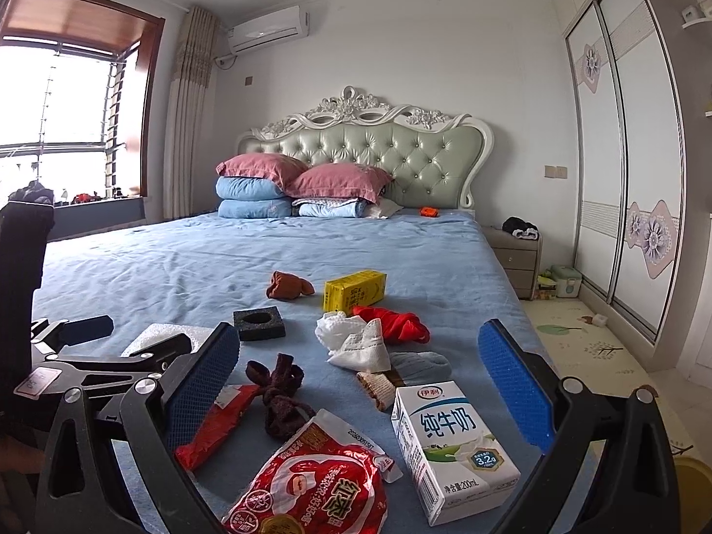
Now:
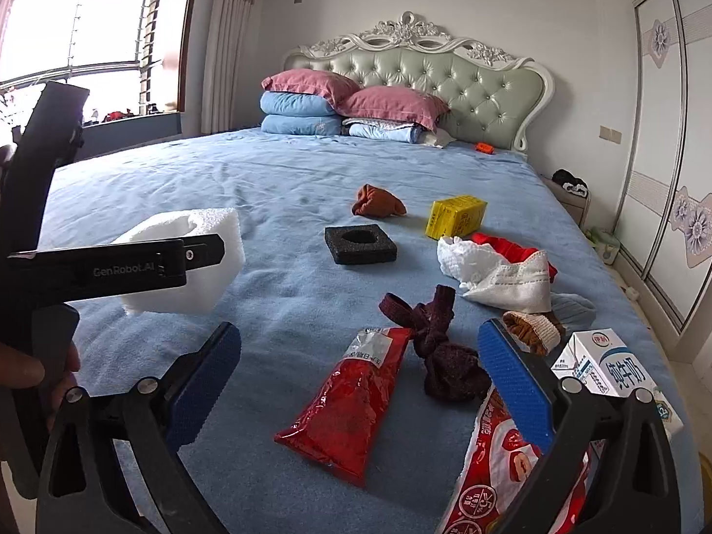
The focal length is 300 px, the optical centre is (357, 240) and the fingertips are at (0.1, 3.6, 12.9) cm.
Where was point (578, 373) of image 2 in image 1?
[399, 422]
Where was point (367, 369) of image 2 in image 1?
[215, 409]
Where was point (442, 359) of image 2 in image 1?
[274, 407]
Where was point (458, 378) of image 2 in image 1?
[280, 421]
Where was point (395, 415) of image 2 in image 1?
[238, 442]
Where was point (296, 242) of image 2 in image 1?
[212, 324]
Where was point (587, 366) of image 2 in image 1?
[402, 417]
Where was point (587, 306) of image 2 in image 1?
[437, 362]
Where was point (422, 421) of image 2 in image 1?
[255, 447]
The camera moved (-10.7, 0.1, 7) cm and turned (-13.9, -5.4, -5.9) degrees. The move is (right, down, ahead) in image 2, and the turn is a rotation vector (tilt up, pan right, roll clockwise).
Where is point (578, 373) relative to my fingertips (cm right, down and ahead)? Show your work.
Match in image 1: (399, 422)
Lens distortion: too large to triangulate
Estimated depth ≈ 14.2 cm
Right of the camera ≈ 14.6 cm
Down from the camera ≈ 8.8 cm
Offset = (right, down, depth) − fingertips = (14.6, 8.8, 14.2) − (0.1, 3.6, 12.9) = (14.5, 5.2, 1.3) cm
Between the fingers? no
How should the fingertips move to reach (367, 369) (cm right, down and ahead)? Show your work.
Match in image 1: (215, 409)
Lens distortion: too large to triangulate
Estimated depth ≈ 15.0 cm
Right of the camera ≈ 0.6 cm
Down from the camera ≈ 6.9 cm
Offset = (right, down, depth) − fingertips = (0.6, 6.9, 15.0) − (0.1, 3.6, 12.9) = (0.5, 3.3, 2.1) cm
Between the fingers? no
